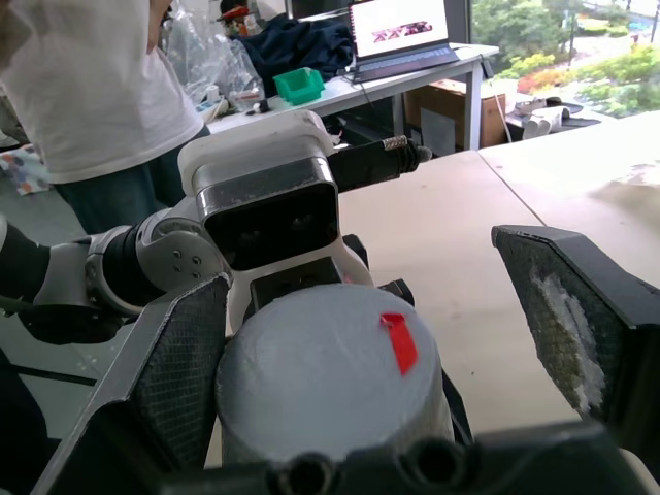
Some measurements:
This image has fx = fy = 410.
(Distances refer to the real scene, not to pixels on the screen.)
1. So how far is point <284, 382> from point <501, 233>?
My estimate is 6.2 cm.
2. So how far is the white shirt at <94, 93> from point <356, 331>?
My estimate is 103.7 cm.
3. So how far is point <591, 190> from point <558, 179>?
My estimate is 4.2 cm.
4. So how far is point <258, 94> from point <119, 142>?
My estimate is 53.5 cm.
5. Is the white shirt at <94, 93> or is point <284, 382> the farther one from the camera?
I'd go with the white shirt at <94, 93>.
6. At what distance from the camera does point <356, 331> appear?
Looks like 8.9 cm.
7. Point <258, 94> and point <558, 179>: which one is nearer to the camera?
Going with point <558, 179>.
